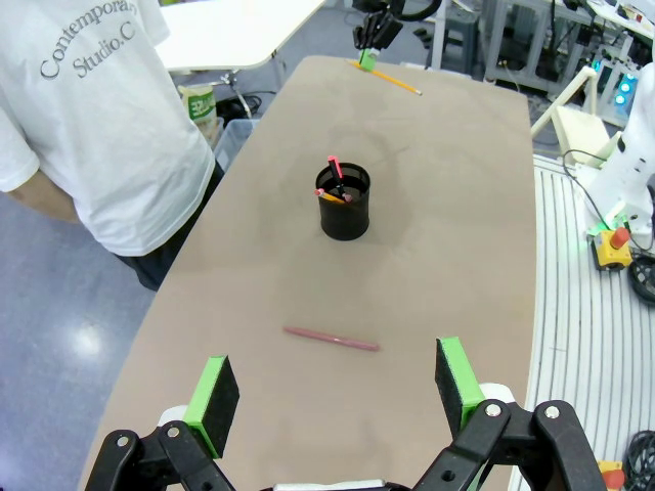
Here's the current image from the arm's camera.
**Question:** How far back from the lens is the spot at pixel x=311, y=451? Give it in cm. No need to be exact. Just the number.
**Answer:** 45

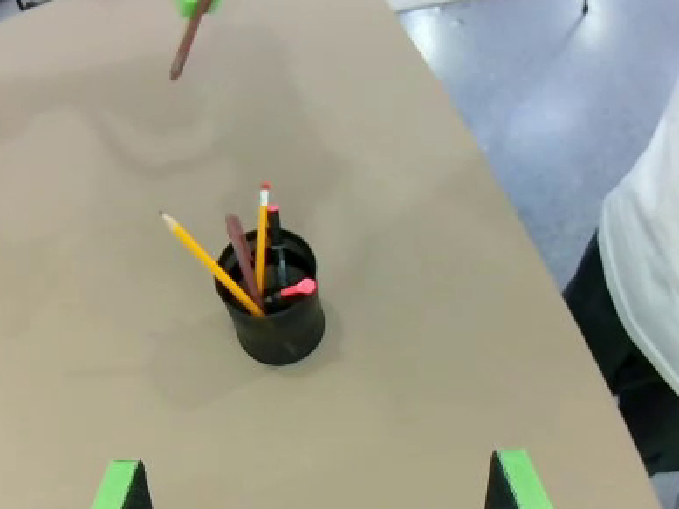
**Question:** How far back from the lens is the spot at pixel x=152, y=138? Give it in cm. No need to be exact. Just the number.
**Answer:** 72

